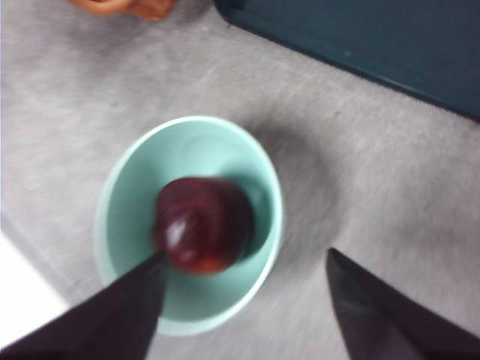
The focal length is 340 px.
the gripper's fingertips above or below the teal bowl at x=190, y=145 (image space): Below
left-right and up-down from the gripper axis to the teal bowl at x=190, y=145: Left by 3.6 cm, up by 1.3 cm
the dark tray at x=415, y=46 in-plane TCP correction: Right by 10.5 cm, up by 7.2 cm
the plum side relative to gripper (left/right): Left
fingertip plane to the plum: 6.6 cm
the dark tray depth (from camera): 21.2 cm
